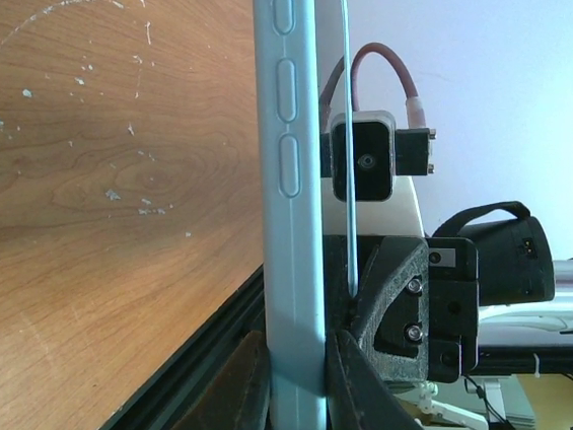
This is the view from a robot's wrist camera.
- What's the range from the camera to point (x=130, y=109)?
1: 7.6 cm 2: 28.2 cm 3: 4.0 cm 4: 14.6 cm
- 2
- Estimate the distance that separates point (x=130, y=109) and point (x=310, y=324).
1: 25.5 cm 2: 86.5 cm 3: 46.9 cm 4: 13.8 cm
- 1
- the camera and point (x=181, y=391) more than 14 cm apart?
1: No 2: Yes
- 1
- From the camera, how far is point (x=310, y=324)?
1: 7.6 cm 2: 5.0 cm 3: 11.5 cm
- 1
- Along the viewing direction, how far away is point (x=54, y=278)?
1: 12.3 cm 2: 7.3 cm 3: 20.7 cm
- 3
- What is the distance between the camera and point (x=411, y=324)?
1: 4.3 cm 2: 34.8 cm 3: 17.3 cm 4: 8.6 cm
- 3
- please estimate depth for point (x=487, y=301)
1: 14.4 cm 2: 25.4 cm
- 2
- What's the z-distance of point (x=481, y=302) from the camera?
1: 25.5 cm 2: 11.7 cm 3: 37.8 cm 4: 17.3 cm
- 1
